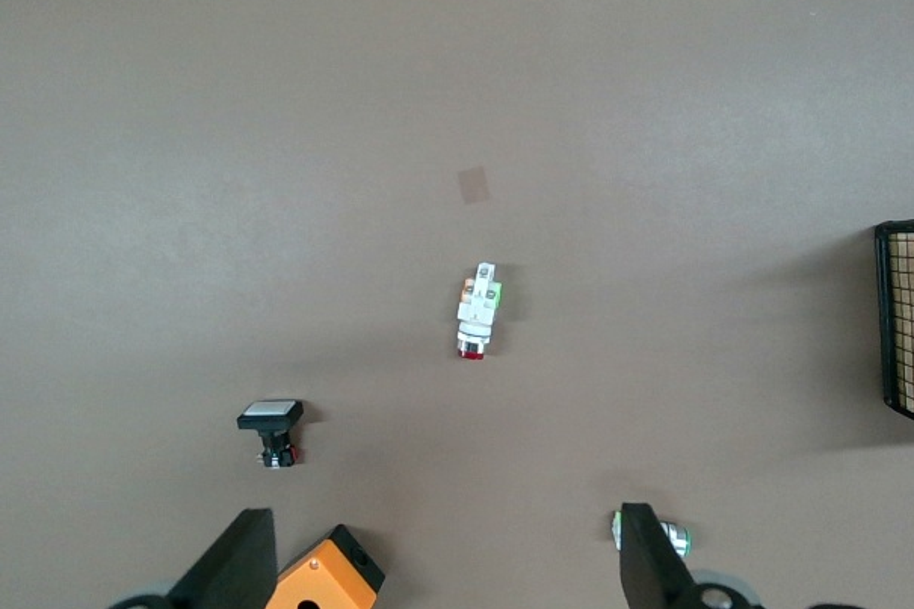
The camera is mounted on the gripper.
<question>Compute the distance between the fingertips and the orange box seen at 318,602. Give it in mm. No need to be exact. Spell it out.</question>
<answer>four hundred twenty-one millimetres</answer>
